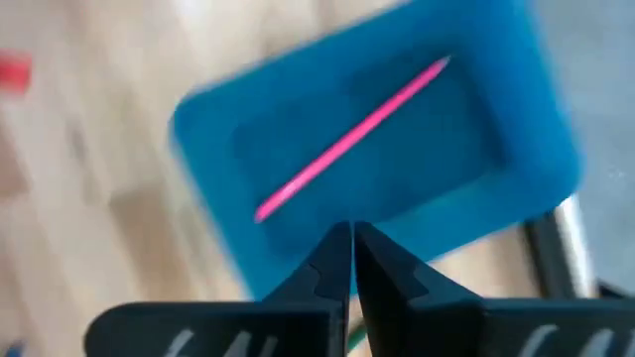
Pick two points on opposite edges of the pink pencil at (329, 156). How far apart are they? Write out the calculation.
Actual span: about 17.0 cm
Edge pixels: (254, 219), (448, 58)
Span in pixels = sqrt((448 - 254)^2 + (219 - 58)^2) = 252 px
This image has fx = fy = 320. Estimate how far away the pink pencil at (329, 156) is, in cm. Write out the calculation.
Distance = focal length * actual span / span in pixels = 320 * 17.0 / 252 = 21.6 cm
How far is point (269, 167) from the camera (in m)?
0.218
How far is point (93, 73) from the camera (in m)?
0.209
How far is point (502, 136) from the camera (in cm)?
21.8
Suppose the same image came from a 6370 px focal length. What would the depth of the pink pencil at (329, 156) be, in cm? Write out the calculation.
Distance = focal length * actual span / span in pixels = 6370 * 17.0 / 252 = 429.7 cm
